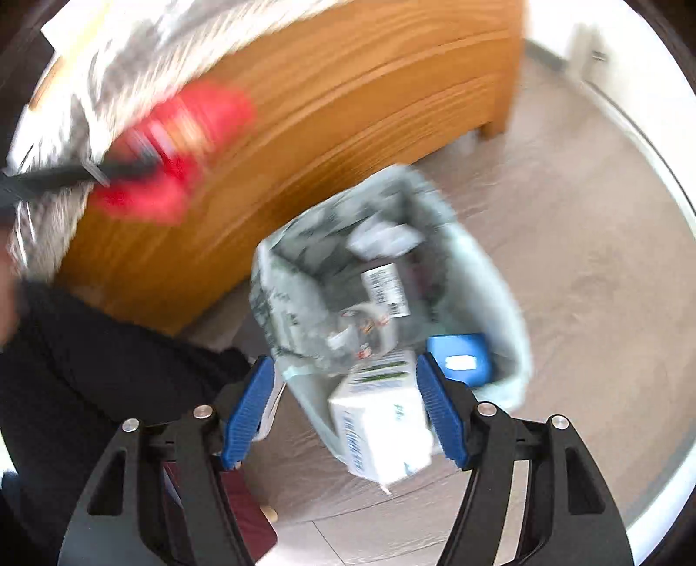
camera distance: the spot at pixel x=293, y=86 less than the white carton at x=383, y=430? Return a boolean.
False

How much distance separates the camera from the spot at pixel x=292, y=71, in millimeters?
Maybe 180 mm.

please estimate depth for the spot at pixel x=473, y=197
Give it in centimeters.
The depth is 42.6 cm.

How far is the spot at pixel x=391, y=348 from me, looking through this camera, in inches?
11.2 in, roughly.

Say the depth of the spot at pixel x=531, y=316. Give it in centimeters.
35.5 cm from the camera.

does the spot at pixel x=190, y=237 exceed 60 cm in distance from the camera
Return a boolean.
False

